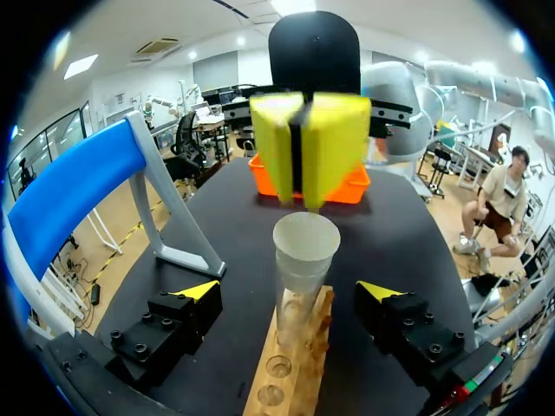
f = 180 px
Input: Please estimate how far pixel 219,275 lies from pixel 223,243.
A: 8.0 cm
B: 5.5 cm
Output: A
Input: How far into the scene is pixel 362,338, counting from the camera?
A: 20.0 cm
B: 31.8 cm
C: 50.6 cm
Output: A
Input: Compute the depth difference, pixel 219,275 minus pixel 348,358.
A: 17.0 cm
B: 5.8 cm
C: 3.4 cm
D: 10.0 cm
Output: D
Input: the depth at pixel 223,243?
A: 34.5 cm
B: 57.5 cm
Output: A
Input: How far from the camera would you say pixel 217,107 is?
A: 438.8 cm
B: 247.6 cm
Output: A
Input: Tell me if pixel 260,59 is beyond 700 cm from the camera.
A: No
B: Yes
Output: A
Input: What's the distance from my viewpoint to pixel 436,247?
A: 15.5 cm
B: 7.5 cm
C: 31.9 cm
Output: C
